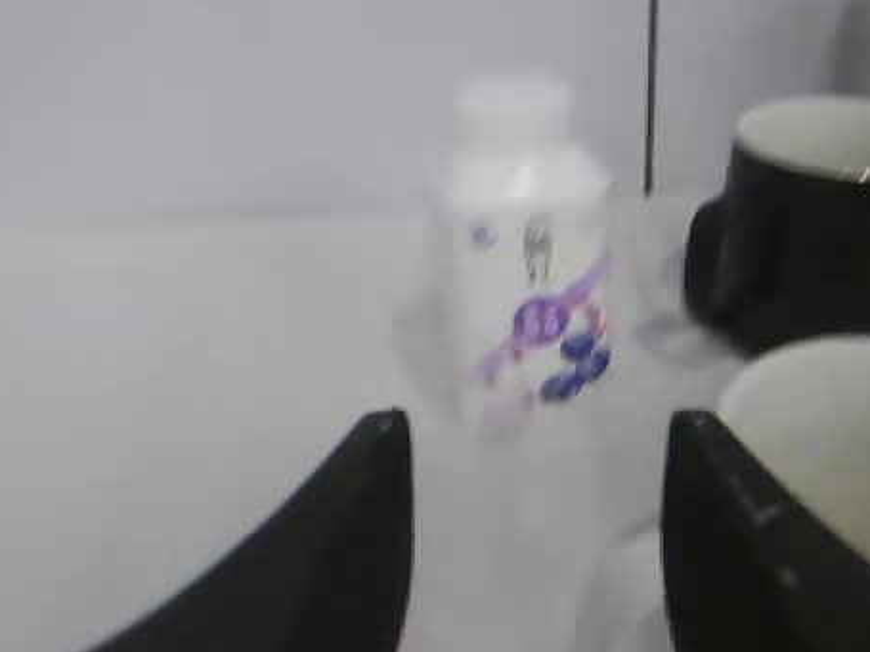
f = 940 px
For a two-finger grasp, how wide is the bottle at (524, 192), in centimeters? I'd estimate 5.3 centimeters.
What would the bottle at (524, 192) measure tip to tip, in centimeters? I make the bottle at (524, 192) about 11.8 centimeters.
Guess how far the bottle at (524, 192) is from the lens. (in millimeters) Depth: 291 millimeters.
